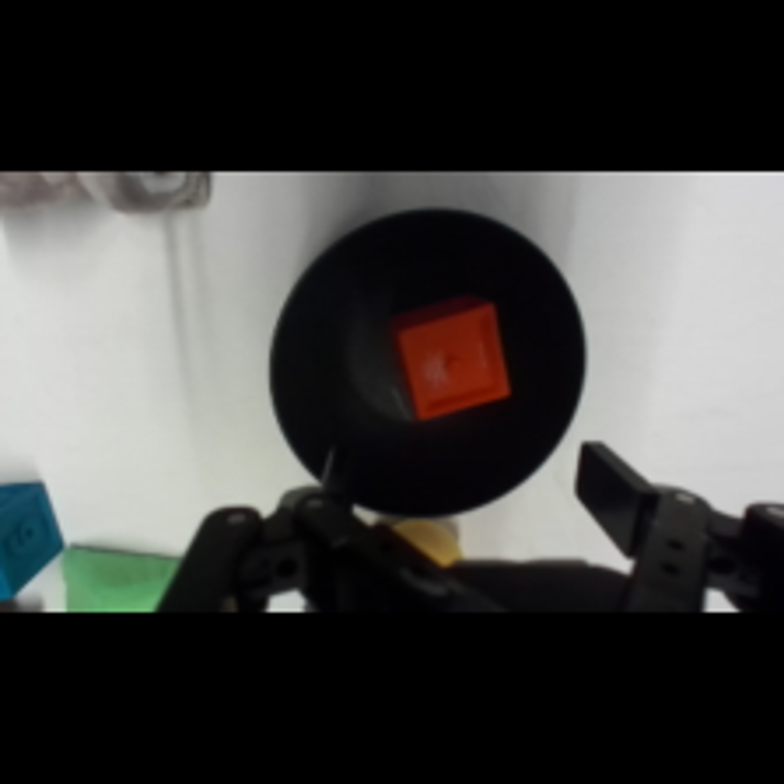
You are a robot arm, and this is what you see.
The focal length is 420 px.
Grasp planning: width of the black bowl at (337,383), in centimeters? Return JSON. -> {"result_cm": 17.1}
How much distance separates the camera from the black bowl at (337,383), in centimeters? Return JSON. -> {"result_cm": 28.0}
